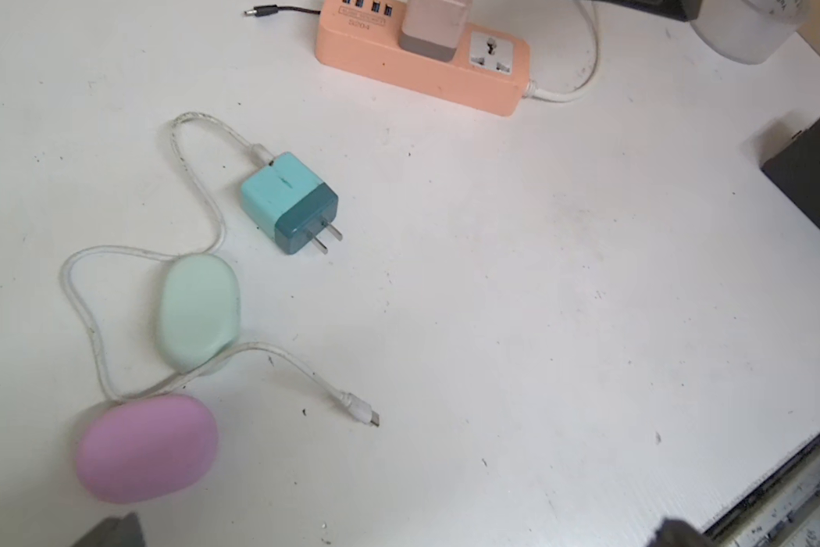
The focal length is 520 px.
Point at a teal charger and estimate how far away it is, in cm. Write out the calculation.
Location: (290, 201)
Opposite edges: (258, 171), (320, 234)
Apparent span = √((320 - 258)² + (234 - 171)²) = 88 px
Physical span ≈ 4.9 cm
Distance from the camera = focal length · physical span / apparent span = 520 · 4.9 / 88 = 29.0 cm
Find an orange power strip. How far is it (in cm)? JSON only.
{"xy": [483, 80], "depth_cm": 37.9}
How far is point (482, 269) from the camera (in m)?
0.34
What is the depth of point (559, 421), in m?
0.30
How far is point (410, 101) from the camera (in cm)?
38.9
